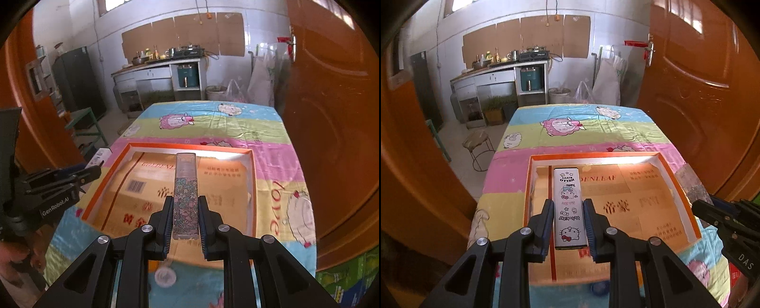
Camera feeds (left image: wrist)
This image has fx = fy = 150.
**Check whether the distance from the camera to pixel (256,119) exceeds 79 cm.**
no

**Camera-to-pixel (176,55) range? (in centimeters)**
125.0 cm

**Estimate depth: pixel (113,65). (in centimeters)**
190.1 cm

